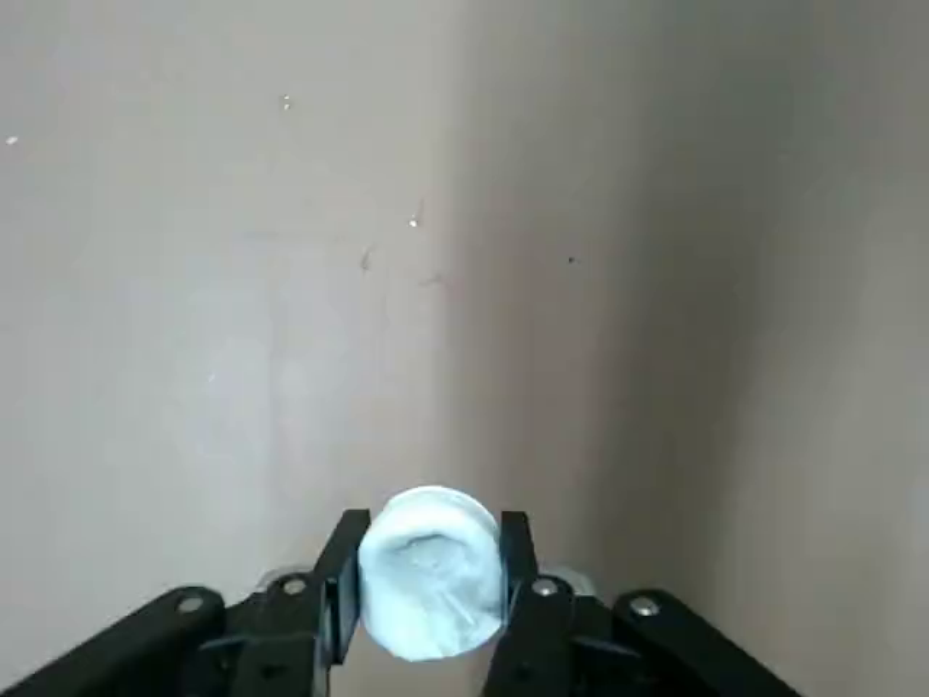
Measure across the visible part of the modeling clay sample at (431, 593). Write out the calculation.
Physical size ≈ 4.2 cm
Endpoints: (428, 487), (434, 659)
Size in the image = √((434 - 428)² + (659 - 487)²) = 172 px
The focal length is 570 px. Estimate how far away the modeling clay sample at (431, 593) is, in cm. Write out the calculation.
Depth = focal length · physical size / size in the image = 570 · 4.2 / 172 = 13.9 cm
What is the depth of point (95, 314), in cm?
34.2
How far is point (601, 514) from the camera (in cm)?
37.3
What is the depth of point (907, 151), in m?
0.330
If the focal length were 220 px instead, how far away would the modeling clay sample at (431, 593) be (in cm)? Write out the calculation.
Depth = focal length · physical size / size in the image = 220 · 4.2 / 172 = 5.4 cm
